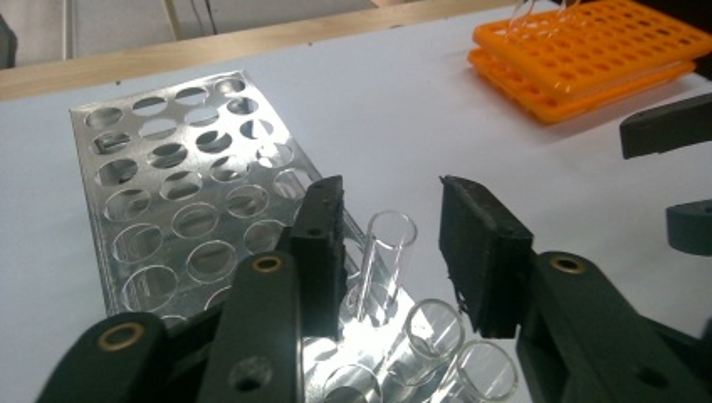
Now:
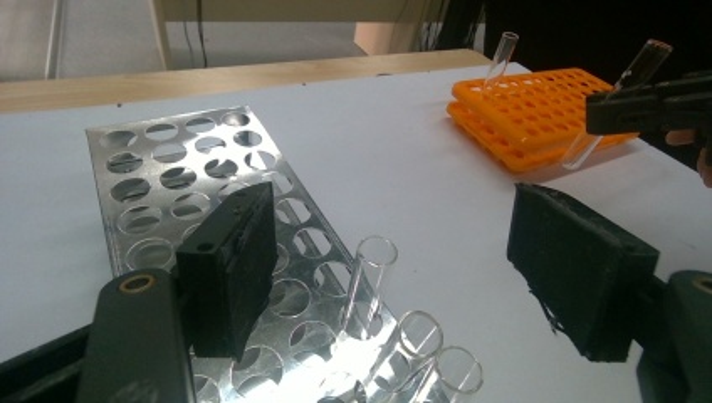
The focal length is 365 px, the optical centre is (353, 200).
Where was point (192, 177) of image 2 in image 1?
[184, 153]
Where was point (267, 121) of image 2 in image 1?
[268, 87]
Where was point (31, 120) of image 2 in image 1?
[30, 105]
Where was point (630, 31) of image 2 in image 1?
out of view
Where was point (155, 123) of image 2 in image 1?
[143, 97]
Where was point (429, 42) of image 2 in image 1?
out of view
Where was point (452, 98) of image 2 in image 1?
[474, 45]
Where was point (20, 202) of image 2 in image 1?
[25, 191]
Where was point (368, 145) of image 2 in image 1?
[382, 105]
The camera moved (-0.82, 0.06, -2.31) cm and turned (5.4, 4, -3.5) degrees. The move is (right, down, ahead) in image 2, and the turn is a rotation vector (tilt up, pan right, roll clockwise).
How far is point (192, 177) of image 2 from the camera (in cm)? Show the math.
In image 1: (184, 153)
Lens distortion: small
Corrected for the turn = (184, 153) rotated by (-5.4, -4, 3.5) degrees = (156, 175)
Parallax in x = 156 − 192 = -36 px
Pixels from centre = 156 − 353 = -197 px
Depth = (focal length × move right − pixels from centre × move ahead) ÷ parallax = (365 × (-0.82) − (-197) × (-2.31)) ÷ (-36) = (-299.3 − 455.07) ÷ (-36) = -754.37 ÷ (-36) = 21.0 cm
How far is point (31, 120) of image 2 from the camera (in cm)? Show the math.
In image 1: (30, 105)
Lens distortion: small
Corrected for the turn = (30, 105) rotated by (-5.4, -4, 3.5) degrees = (-4, 115)
Parallax in x = -4 − 31 = -35 px
Pixels from centre = -4 − 353 = -357 px
Depth = (focal length × move right − pixels from centre × move ahead) ÷ parallax = (365 × (-0.82) − (-357) × (-2.31)) ÷ (-35) = (-299.3 − 824.67) ÷ (-35) = -1123.97 ÷ (-35) = 32.1 cm
